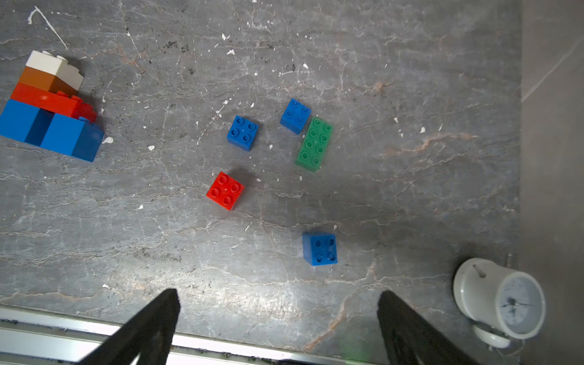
| the blue end brick @ (244, 128) horizontal side vs hand | left |
| the red square @ (226, 189) horizontal side vs hand | left |
| the long green brick @ (317, 138) horizontal side vs hand | right |
| the red square @ (226, 189) depth value | 9.3 inches |
| the long green brick @ (317, 138) approach-axis distance ahead of gripper | 8.4 inches |
| the blue end brick @ (244, 128) camera distance | 10.5 inches |
